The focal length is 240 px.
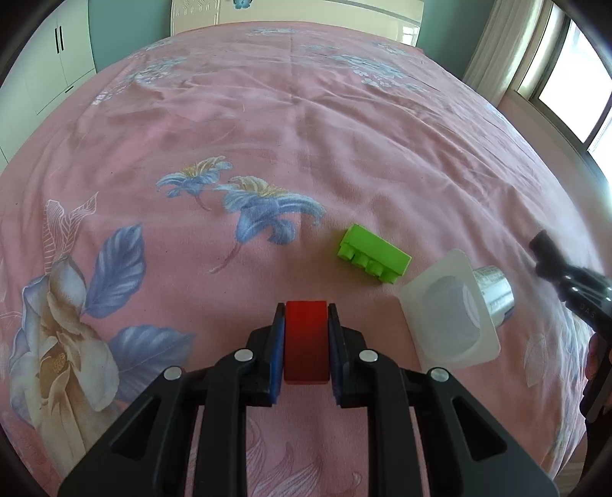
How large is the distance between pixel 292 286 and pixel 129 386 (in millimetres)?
121

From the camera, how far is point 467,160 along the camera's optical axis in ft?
0.837

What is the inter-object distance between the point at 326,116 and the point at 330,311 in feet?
0.784

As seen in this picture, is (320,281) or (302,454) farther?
(320,281)

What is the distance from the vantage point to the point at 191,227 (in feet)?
0.473

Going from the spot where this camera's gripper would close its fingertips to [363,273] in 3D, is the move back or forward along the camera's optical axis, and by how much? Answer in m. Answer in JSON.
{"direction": "forward", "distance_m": 0.021}

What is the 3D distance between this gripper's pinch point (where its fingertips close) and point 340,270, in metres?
0.037

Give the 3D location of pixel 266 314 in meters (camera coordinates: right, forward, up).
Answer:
(-0.024, 0.130, -0.034)

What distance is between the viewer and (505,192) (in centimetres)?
23.9

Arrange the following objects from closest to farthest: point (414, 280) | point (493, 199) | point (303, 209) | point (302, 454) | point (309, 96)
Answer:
point (302, 454) < point (414, 280) < point (303, 209) < point (493, 199) < point (309, 96)

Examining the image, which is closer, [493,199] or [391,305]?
[391,305]

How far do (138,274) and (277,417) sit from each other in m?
0.121

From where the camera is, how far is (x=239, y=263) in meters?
0.139

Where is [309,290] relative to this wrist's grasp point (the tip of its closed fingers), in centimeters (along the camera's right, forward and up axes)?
(0.1, 1.0, 1.3)

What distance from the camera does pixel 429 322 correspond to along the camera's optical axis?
0.126 meters

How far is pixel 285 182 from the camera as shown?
7.02 inches

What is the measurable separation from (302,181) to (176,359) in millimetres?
155

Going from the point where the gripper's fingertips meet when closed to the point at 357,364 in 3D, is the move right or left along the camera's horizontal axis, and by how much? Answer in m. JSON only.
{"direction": "right", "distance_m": 0.018}

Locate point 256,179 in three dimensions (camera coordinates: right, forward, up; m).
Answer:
(-0.041, 0.175, 0.058)

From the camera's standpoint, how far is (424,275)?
0.426 feet

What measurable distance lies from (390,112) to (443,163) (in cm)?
11.8

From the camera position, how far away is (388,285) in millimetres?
151

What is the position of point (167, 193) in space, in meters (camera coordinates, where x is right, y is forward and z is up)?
(-0.111, 0.156, 0.048)

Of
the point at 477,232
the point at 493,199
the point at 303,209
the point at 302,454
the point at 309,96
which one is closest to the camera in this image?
the point at 302,454

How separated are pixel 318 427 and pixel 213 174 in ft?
0.635

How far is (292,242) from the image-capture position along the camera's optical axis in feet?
0.495
